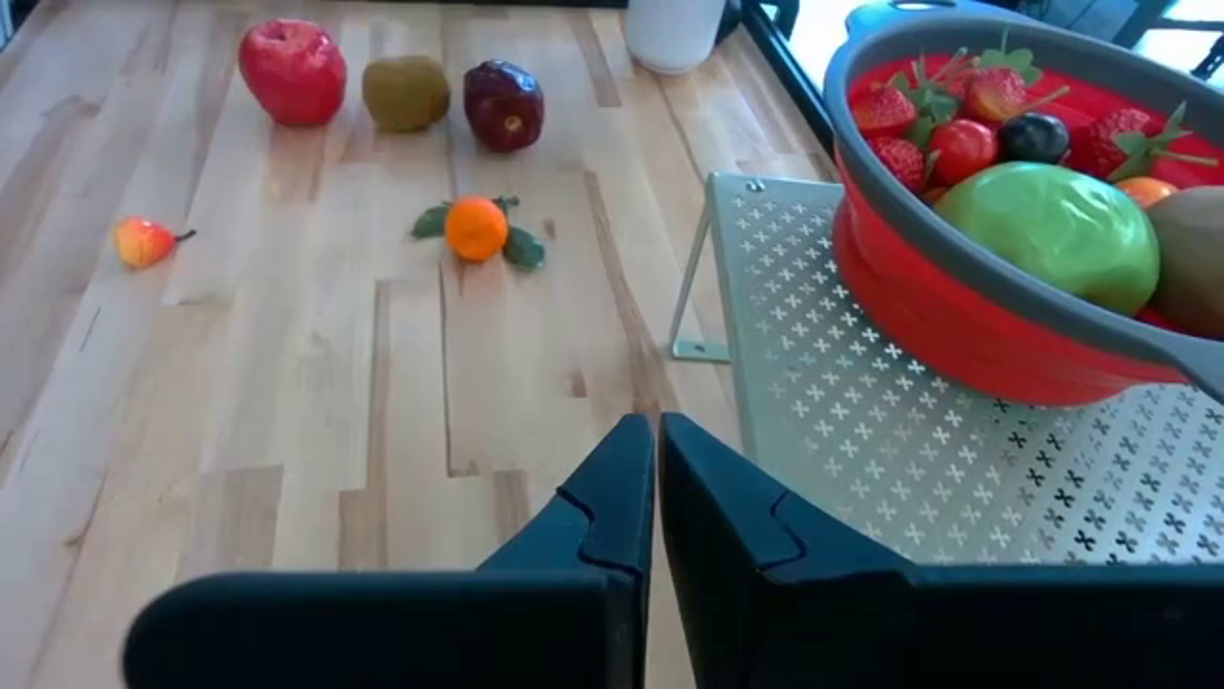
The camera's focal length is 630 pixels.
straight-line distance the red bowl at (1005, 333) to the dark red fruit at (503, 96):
40.2cm
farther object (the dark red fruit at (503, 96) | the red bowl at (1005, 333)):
The dark red fruit
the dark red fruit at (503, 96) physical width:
6.3cm
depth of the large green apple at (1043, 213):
20.9cm
